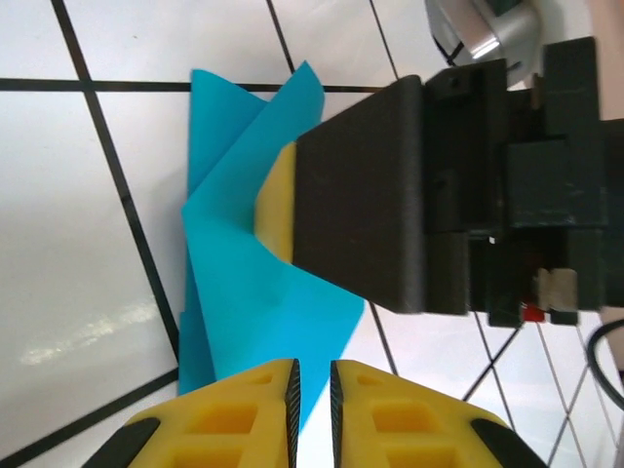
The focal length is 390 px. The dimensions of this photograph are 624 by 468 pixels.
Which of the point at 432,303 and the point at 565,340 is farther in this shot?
the point at 565,340

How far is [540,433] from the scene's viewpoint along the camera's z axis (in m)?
0.296

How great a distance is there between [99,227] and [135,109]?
45mm

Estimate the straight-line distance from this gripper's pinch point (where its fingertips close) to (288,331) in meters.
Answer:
0.066

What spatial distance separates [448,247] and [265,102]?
0.120m

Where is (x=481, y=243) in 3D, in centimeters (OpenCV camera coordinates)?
(4.8, 0.2, 10.7)

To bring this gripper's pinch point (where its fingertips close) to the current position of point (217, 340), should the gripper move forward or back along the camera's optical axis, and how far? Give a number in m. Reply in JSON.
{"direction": "forward", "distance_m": 0.044}

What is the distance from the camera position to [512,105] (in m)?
0.099

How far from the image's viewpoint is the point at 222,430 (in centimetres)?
7.3

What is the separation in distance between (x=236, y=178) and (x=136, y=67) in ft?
0.177

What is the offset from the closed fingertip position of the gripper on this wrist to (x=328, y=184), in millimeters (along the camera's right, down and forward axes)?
(3, -48, 11)

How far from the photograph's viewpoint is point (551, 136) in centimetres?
8.4

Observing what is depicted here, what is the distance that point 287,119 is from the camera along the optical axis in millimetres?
183

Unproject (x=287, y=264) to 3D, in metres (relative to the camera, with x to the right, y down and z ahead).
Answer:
(-0.010, 0.012, 0.166)

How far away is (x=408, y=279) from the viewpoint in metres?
0.091

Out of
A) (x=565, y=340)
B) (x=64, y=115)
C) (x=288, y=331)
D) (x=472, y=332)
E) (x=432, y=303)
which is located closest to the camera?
(x=432, y=303)

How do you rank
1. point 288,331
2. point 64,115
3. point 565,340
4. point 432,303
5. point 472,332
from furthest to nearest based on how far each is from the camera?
point 565,340 → point 472,332 → point 288,331 → point 64,115 → point 432,303

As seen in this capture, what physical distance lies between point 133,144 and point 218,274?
0.179ft

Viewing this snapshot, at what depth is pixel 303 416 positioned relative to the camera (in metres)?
0.155

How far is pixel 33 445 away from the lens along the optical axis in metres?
0.100

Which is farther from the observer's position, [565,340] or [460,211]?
[565,340]

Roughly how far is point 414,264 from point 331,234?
24 millimetres

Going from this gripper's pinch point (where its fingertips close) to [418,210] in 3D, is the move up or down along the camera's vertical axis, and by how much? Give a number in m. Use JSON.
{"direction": "up", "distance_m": 0.041}

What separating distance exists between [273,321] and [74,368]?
0.230ft

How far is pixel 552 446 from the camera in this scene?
30.6cm

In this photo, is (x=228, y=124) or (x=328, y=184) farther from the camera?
(x=228, y=124)

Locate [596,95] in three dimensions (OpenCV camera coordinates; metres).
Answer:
(0.061, -0.030, 0.081)
